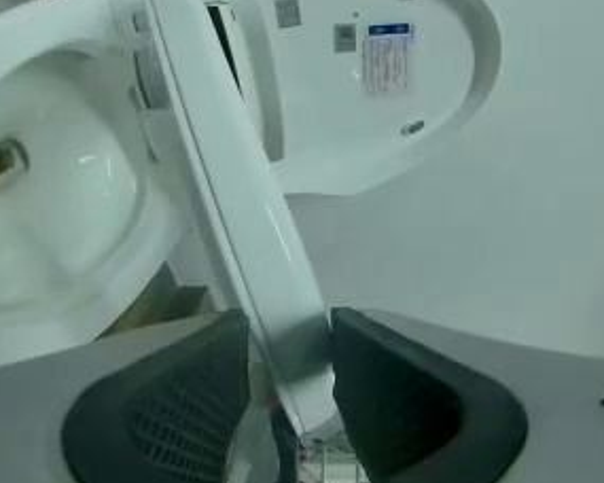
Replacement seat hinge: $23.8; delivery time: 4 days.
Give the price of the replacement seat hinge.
$23.8
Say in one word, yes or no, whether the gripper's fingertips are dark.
Yes
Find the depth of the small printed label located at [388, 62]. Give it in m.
0.506 m
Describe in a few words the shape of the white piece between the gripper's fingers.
long, straight bar
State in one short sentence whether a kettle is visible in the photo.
No, there is no kettle visible.
